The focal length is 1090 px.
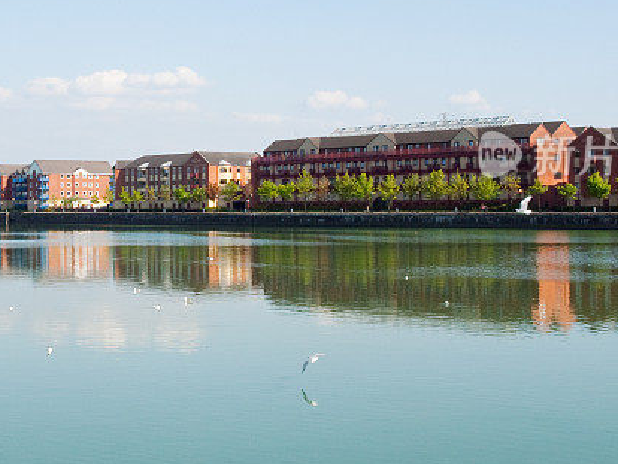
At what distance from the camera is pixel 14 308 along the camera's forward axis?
46474 millimetres

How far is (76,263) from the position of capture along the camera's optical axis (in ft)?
252

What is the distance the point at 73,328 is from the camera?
1561 inches

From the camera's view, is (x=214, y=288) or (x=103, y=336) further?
(x=214, y=288)

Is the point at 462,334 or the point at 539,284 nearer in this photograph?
the point at 462,334

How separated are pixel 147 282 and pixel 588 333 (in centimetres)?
2765

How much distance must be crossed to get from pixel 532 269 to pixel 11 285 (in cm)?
3078

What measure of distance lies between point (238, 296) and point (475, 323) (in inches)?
547

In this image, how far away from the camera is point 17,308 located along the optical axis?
1833 inches

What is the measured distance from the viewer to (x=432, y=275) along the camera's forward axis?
62.8 m

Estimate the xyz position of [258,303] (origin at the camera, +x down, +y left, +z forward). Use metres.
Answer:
(3.14, 2.22, 48.28)

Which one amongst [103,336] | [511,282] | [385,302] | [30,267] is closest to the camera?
[103,336]

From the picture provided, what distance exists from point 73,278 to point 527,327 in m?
31.3

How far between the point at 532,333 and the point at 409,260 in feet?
121

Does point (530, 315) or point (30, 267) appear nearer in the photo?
point (530, 315)

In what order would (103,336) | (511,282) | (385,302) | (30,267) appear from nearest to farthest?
(103,336), (385,302), (511,282), (30,267)

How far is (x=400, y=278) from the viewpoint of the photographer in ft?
199

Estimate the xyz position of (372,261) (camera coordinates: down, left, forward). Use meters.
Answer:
(1.98, -4.24, 74.38)

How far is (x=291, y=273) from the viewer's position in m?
65.0

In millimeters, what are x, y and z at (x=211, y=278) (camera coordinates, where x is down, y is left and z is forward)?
(2632, 5577, 62101)

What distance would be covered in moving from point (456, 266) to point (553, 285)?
544 inches

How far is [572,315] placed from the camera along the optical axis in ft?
144

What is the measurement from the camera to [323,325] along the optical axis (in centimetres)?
4072
